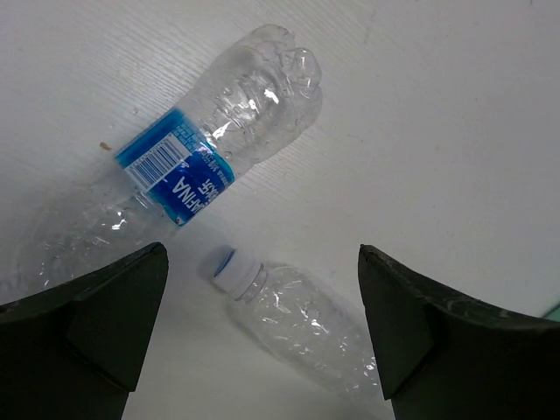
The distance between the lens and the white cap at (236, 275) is 26.4cm.
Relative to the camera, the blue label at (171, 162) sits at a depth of 17.7cm.
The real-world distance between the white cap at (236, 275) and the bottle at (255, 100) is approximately 13.2cm.
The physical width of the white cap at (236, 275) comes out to 2.9cm.
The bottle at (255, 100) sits 25.0cm from the camera.
